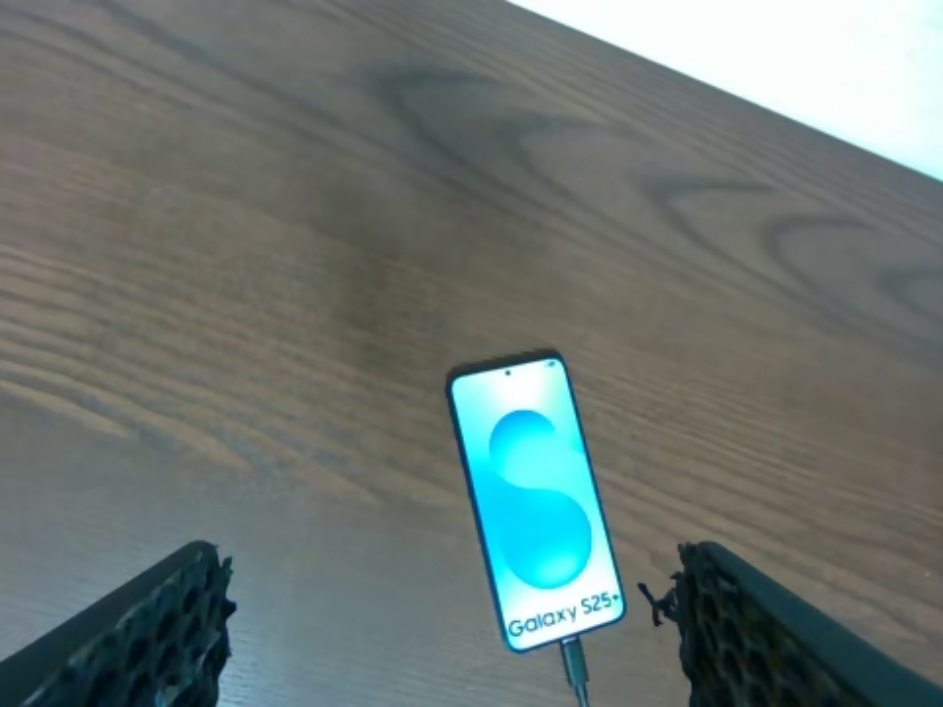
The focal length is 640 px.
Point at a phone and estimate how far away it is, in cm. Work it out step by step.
Pixel: (549, 552)
Edges: (499, 358), (568, 634)
Apparent size = √((568 − 499)² + (634 − 358)²) = 284 px
True size ≈ 16.1 cm
Depth = focal length × true size / apparent size = 640 × 16.1 / 284 = 36.3 cm
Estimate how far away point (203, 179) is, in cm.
36.8
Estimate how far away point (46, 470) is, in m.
0.32
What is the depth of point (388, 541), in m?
0.35
